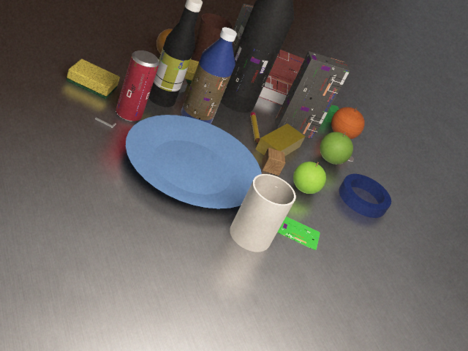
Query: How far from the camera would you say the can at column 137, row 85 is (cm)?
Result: 116 cm.
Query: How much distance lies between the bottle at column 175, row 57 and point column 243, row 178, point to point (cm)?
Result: 28 cm.
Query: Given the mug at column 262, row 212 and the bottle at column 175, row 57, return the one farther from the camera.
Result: The bottle.
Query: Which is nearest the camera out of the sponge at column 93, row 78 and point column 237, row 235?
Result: Point column 237, row 235.
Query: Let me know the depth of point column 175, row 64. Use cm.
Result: 124 cm.
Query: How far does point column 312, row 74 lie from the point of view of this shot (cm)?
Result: 131 cm.
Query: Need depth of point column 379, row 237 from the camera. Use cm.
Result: 121 cm.
